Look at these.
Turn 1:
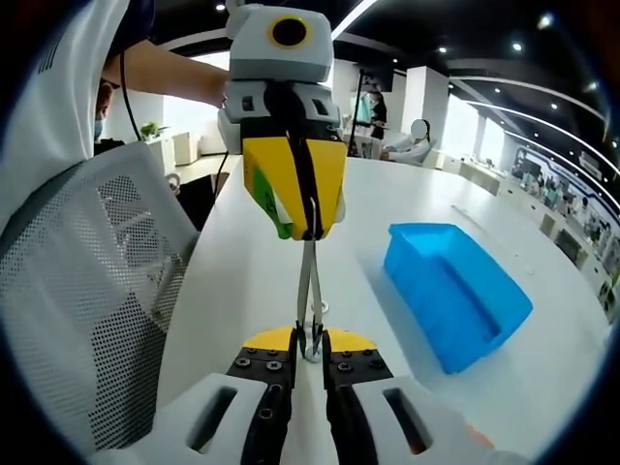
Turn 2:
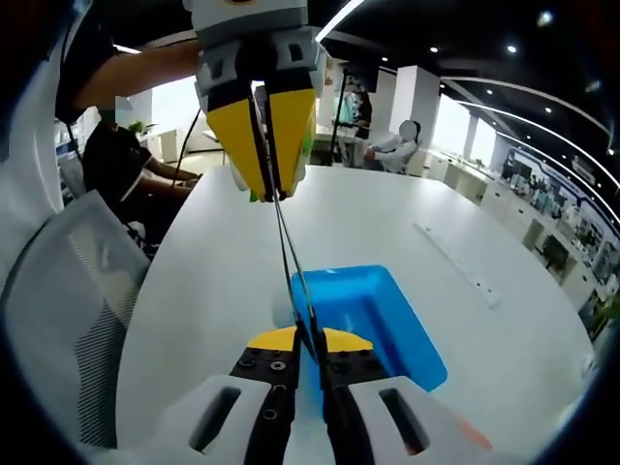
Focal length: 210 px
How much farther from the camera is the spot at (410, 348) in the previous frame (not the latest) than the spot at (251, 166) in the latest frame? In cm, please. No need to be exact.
7cm

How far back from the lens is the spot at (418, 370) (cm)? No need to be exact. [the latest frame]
Around 16cm

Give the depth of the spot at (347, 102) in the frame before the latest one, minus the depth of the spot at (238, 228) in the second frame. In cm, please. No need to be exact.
309cm

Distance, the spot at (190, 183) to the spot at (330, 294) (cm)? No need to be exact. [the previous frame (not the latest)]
Around 93cm

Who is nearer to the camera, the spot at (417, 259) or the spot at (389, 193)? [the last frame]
The spot at (417, 259)

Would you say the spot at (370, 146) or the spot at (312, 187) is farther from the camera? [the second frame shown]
The spot at (370, 146)

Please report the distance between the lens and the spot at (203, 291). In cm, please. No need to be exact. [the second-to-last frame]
Around 18cm

